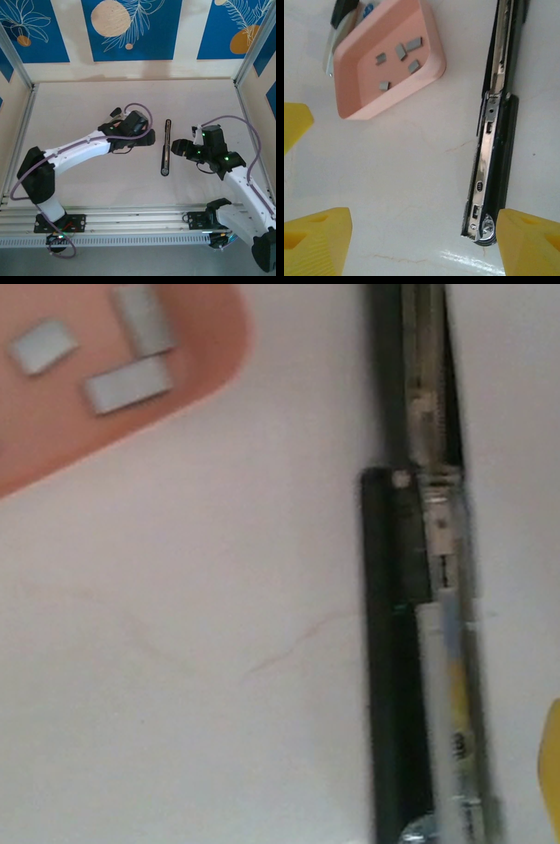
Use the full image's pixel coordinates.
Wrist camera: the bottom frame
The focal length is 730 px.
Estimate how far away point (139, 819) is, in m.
0.225
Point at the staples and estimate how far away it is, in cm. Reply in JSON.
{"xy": [41, 345], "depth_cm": 22.8}
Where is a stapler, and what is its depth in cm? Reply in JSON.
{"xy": [435, 525], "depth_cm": 24.1}
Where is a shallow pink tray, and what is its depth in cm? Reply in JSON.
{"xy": [204, 303], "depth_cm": 22.9}
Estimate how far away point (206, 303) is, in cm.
22.8
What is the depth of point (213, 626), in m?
0.240
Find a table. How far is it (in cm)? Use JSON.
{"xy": [167, 636], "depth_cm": 23.5}
